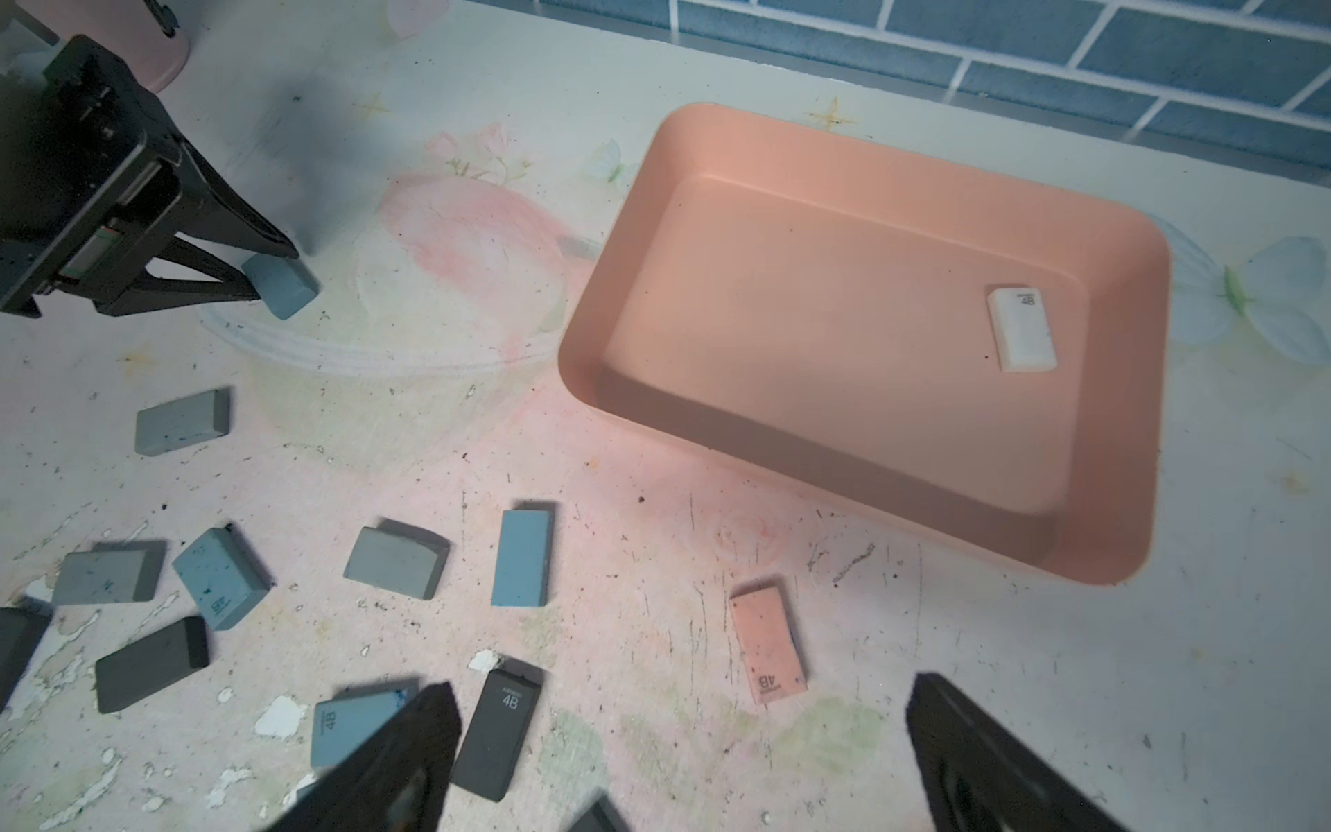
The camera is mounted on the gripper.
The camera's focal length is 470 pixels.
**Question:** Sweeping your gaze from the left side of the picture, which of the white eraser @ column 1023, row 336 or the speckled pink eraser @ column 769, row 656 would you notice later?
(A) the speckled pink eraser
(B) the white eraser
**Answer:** (B)

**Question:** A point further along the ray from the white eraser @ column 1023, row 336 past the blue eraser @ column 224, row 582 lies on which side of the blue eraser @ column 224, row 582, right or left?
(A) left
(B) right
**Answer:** (A)

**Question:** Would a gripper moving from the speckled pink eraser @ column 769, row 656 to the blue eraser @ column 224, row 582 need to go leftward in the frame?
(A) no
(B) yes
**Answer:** (B)

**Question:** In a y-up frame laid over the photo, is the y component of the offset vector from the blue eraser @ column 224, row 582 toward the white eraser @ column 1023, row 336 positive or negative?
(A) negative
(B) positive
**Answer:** (B)

